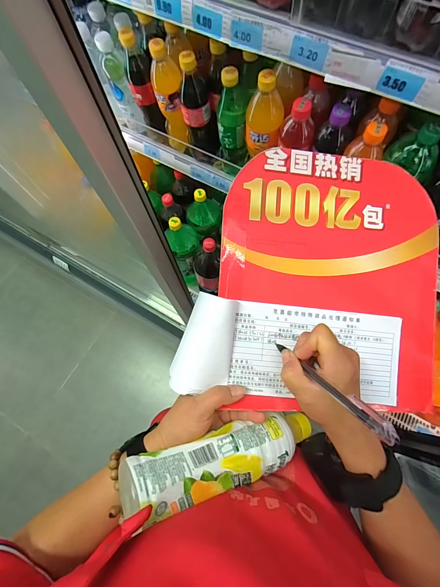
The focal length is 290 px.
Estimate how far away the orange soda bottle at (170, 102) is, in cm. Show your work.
Opposite edges: (162, 39), (174, 149)
True size across the view ≈ 24.4 cm
Apparent size = √((174 − 162)² + (149 − 39)²) = 111 px
Distance from the camera = focal length × true size / apparent size = 290 × 24.4 / 111 = 63.7 cm
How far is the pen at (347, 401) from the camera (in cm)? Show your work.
Opposite edges: (282, 344), (397, 444)
True size across the view ≈ 13.7 cm
Apparent size = √((397 − 282)² + (444 − 344)²) = 152 px
Distance from the camera = focal length × true size / apparent size = 290 × 13.7 / 152 = 26.1 cm
